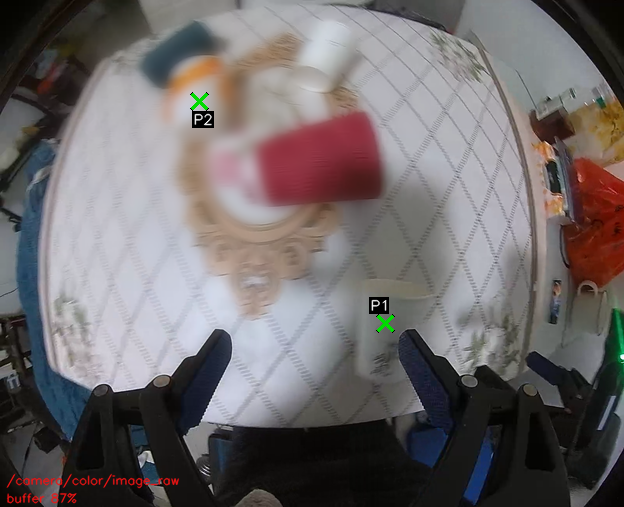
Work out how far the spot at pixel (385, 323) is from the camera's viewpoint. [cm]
20.4

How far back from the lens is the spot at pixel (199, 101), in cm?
18.6

